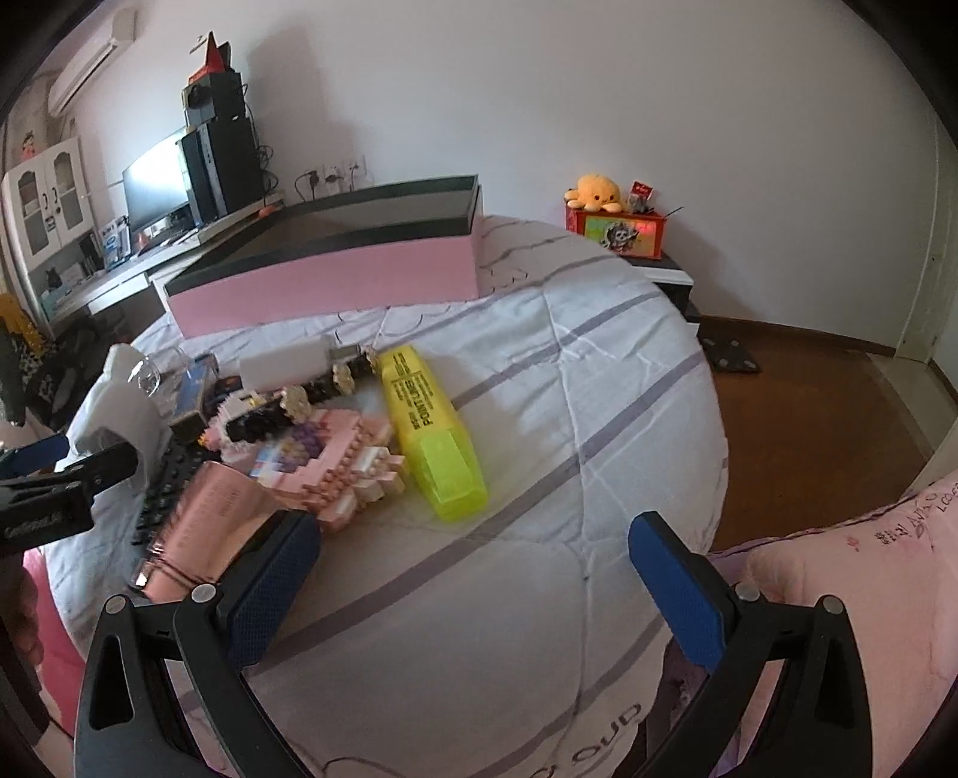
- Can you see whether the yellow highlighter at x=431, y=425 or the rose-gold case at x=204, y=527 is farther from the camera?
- The yellow highlighter
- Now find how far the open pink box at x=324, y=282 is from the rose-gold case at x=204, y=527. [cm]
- 19.7 cm
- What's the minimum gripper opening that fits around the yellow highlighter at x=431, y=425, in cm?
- 2.5 cm
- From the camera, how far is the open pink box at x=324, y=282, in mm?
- 235 mm
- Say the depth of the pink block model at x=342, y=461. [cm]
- 12.0 cm
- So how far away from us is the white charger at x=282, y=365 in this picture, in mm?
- 168 mm
